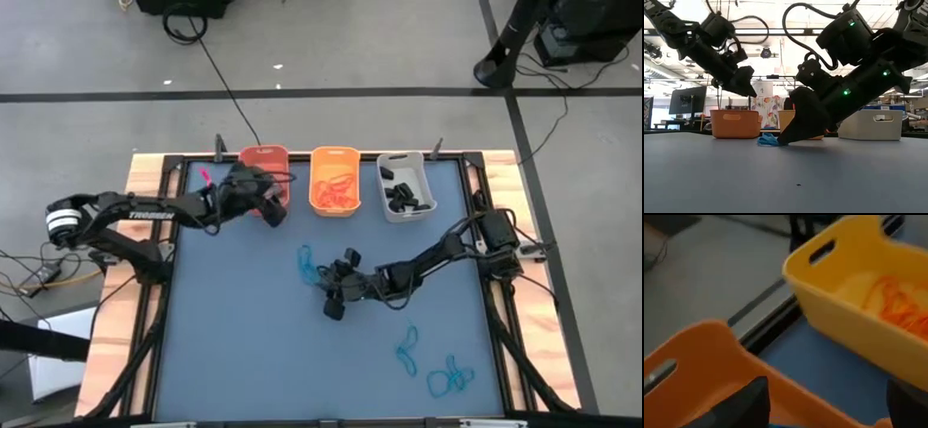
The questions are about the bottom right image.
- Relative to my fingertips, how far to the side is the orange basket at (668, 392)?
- It comes to 134 millimetres to the left.
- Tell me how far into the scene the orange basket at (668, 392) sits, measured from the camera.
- About 232 millimetres from the camera.
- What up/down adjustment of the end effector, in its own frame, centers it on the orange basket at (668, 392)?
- About 63 millimetres down.
